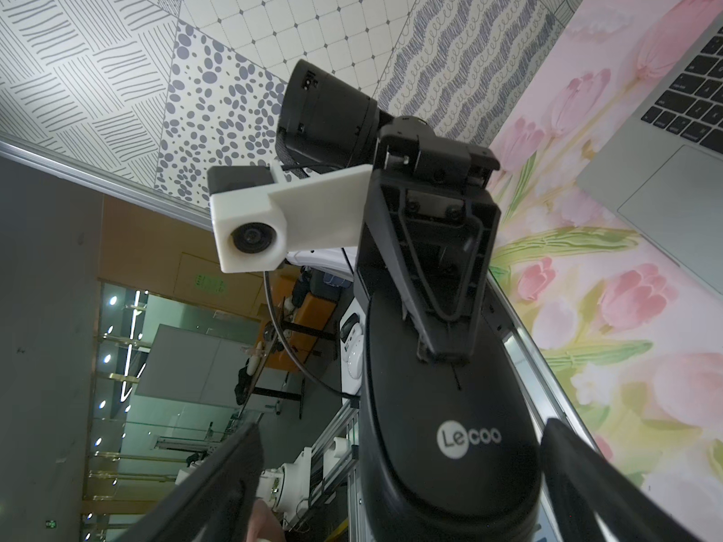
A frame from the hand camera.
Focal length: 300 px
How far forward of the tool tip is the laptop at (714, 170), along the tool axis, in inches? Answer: Something like 9.5 inches.
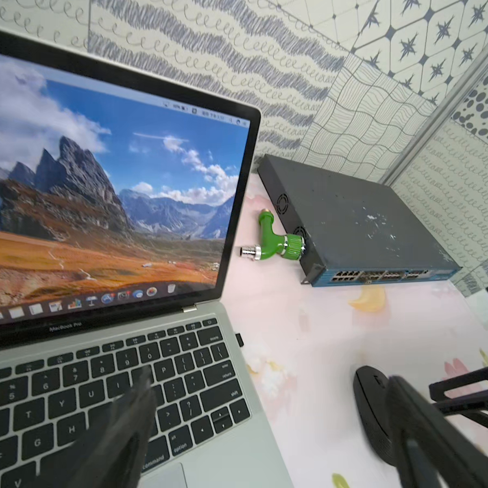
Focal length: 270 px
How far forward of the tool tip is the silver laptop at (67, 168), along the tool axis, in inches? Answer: Something like 5.0 inches.
